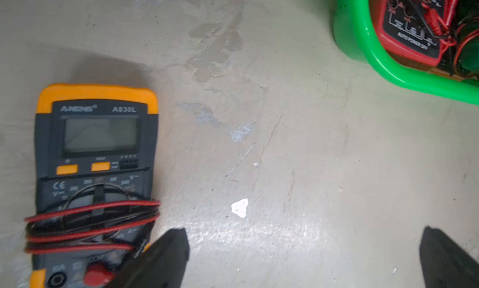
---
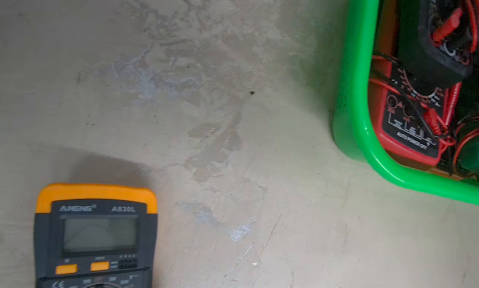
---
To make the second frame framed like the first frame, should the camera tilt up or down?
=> down
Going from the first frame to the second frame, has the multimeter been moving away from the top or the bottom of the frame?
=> the top
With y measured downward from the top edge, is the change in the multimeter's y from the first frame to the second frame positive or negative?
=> positive
